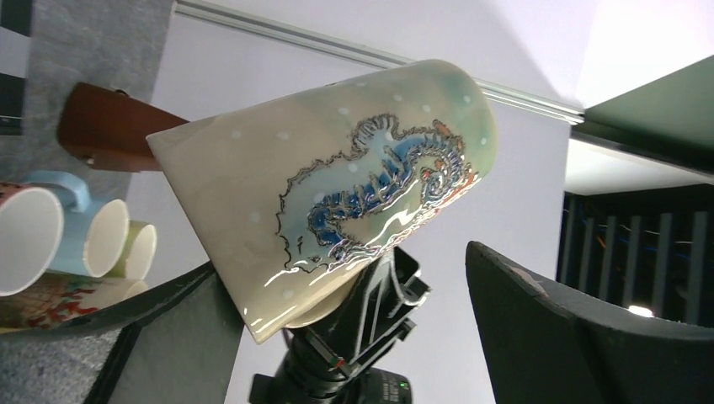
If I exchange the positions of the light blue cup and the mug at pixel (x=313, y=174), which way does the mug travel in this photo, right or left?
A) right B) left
B) left
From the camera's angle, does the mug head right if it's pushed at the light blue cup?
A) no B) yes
A) no
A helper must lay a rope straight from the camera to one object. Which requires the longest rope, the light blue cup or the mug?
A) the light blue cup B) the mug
A) the light blue cup
